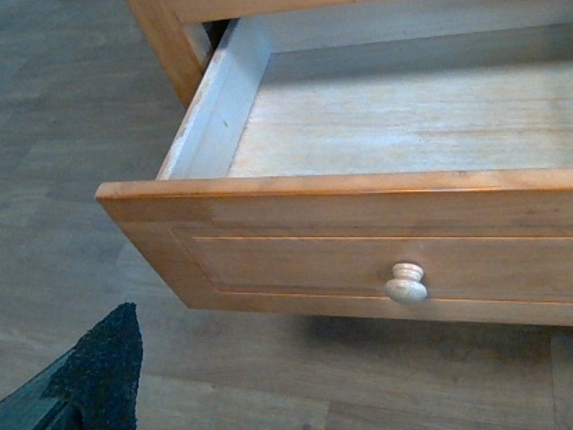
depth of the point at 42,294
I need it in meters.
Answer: About 0.88 meters
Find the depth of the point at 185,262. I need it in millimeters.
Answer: About 377 millimeters
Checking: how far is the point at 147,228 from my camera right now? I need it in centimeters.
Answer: About 35 centimeters
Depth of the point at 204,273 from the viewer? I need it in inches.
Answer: About 15 inches
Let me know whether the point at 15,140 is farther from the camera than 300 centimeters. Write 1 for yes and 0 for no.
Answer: 0
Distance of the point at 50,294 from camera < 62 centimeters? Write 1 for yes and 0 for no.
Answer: 0
